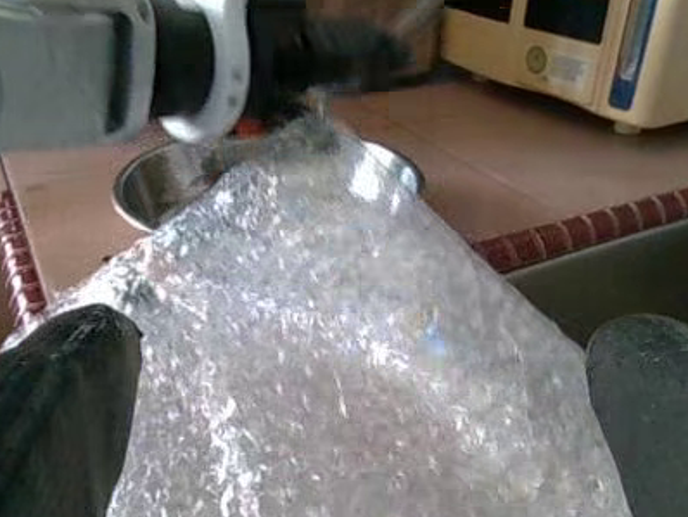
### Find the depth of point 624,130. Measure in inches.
I'd say 20.1 in.

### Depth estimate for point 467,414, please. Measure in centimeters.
I'd estimate 21.4 cm.

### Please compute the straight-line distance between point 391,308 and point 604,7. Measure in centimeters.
I get 32.3 cm.

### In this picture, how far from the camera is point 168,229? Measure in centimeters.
29.5 cm or so.

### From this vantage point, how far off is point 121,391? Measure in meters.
The depth is 0.092 m.

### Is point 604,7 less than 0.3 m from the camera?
No.

